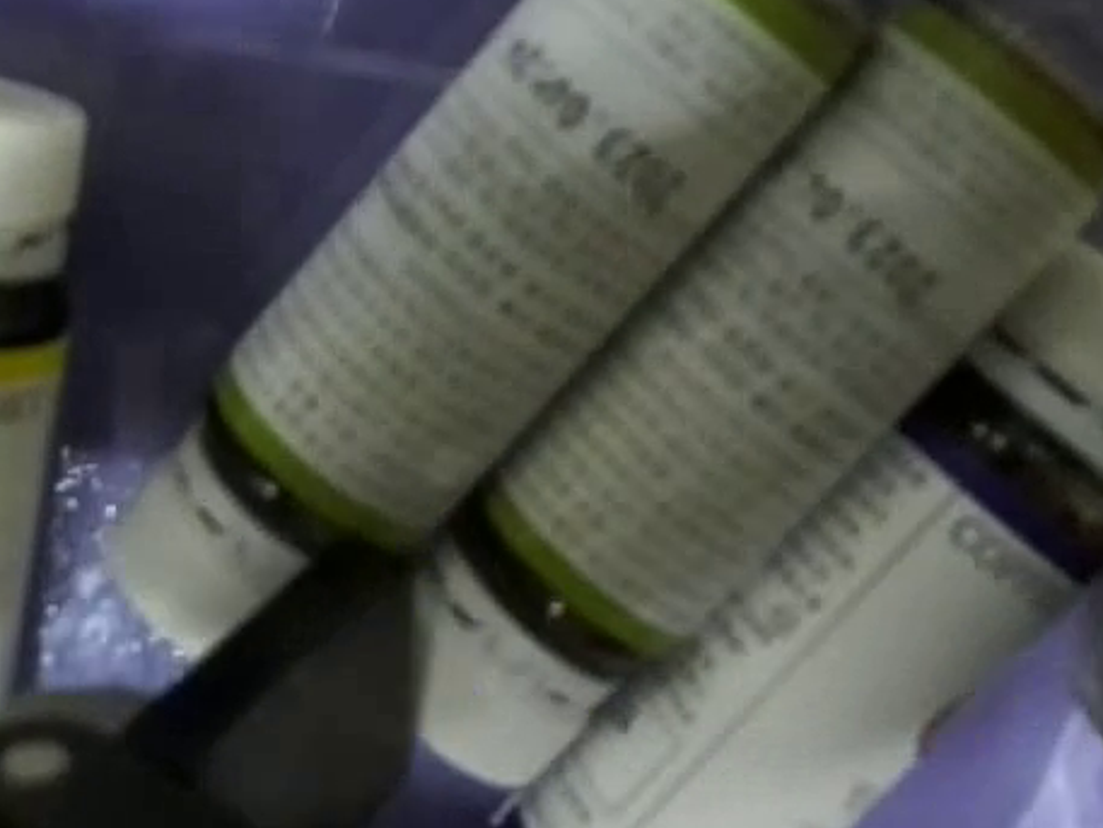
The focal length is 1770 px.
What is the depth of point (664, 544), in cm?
15.3
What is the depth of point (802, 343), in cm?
14.6
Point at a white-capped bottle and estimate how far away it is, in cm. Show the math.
Pixel: (744, 756)
Opposite edges: (785, 547), (950, 713)
Span in the image = sqrt((950 - 785)^2 + (713 - 547)^2) = 234 px
True span: about 2.1 cm
Distance = focal length * true span / span in the image = 1770 * 2.1 / 234 = 15.9 cm
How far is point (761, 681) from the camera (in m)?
0.157
